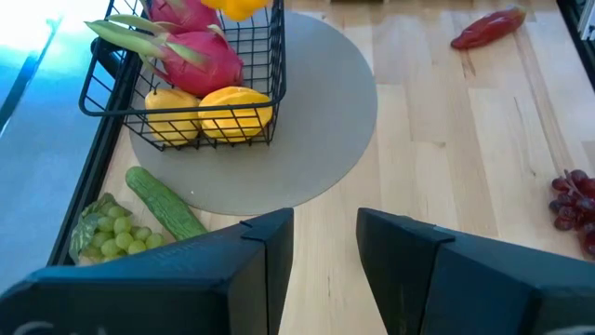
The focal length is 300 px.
(1) How big a vertical shift, in the gripper's own frame, aims the gripper at the pink dragon fruit at pixel x=184, y=13 in centimeters? No need to be exact.
Solution: 12 centimetres up
(2) how far forward must the claw go to be level with the pink dragon fruit at pixel x=184, y=13
In centimeters, please. No need to be exact.
Solution: ~36 centimetres
(3) What left-right shift would put the TCP in line with the pink dragon fruit at pixel x=184, y=13 in centimeters? No need to be exact.
Solution: 17 centimetres to the left
(4) my fingertips and the cucumber at pixel x=170, y=209: how far apart in centimeters? No need to be exact.
Solution: ~31 centimetres
